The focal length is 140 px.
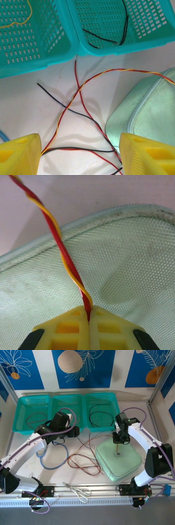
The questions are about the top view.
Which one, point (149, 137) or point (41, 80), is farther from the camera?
point (41, 80)

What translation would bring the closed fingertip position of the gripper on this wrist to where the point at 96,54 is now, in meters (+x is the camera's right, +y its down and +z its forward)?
(0.020, -0.091, 0.150)

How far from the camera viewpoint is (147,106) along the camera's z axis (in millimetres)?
289

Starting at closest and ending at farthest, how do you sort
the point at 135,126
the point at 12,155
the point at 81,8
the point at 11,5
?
the point at 12,155 < the point at 135,126 < the point at 11,5 < the point at 81,8

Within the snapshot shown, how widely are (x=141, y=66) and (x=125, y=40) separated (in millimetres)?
87

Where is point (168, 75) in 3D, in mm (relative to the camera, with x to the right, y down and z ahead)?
(179, -27, 327)

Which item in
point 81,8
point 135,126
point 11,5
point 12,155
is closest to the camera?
point 12,155

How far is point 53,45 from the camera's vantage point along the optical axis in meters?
0.279

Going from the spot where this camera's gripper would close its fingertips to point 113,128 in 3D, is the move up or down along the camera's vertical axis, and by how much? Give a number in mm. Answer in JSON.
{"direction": "down", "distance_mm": 52}

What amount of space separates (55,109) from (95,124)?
10.1cm

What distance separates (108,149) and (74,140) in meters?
0.088

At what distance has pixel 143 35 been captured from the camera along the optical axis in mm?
405

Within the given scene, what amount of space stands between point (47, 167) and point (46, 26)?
0.283 meters

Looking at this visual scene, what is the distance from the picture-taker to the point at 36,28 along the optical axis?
30.9 centimetres

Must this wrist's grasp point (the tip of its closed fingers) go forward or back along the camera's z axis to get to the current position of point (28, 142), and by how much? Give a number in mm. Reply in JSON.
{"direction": "back", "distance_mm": 18}

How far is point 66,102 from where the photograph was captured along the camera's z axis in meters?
0.316

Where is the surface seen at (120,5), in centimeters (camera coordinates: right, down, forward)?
(9.7, -24.3, 42.7)

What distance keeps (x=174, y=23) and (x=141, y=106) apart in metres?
0.220

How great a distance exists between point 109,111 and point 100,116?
0.029m

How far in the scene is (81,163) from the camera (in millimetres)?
305

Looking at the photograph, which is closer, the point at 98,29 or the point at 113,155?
the point at 113,155

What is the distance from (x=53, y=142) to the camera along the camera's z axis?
0.288 m

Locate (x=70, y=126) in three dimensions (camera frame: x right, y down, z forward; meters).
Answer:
(-0.038, 0.084, 0.310)

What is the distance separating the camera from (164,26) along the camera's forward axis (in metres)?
0.360

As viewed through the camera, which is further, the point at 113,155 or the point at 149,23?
the point at 149,23

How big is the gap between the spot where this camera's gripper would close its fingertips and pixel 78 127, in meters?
0.230

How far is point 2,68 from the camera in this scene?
0.182m
